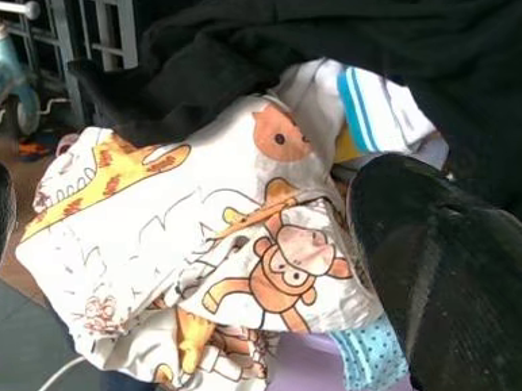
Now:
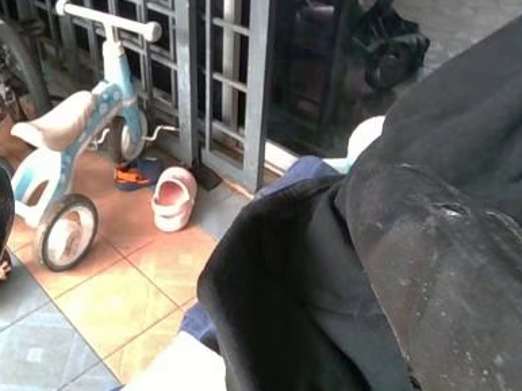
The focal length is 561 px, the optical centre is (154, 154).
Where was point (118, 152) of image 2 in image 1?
[16, 127]
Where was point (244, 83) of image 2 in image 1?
[119, 48]
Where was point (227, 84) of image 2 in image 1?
[106, 51]
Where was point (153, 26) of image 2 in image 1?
[32, 4]
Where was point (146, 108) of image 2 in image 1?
[37, 87]
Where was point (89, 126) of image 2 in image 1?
out of view
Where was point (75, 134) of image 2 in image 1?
out of view
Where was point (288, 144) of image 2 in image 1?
hidden
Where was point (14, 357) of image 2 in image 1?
out of view
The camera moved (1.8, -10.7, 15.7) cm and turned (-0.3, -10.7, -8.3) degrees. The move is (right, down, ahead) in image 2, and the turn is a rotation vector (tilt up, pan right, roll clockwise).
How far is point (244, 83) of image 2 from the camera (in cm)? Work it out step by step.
In image 1: (119, 48)
Lens distortion: small
Without the rotation = (119, 48) rotated by (0.3, 10.7, 8.3) degrees = (240, 48)
Shift in y = 48 − 83 = -35 px
Pixels from centre = 48 − 154 = -106 px
Depth = (focal length × move down − pixels from centre × move ahead) / shift = (561 × (-10.7) − (-106) × 15.7) / (-35) = (-6002.7 − (-1664.2)) / (-35) = -4338.5 / (-35) = 124.0 cm
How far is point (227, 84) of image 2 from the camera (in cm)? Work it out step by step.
In image 1: (106, 51)
Lens distortion: small
Without the rotation = (106, 51) rotated by (0.3, 10.7, 8.3) degrees = (226, 49)
Shift in y = 49 − 84 = -35 px
Pixels from centre = 49 − 154 = -105 px
Depth = (focal length × move down − pixels from centre × move ahead) / shift = (561 × (-10.7) − (-105) × 15.7) / (-35) = (-6002.7 − (-1648.5)) / (-35) = -4354.2 / (-35) = 124.4 cm
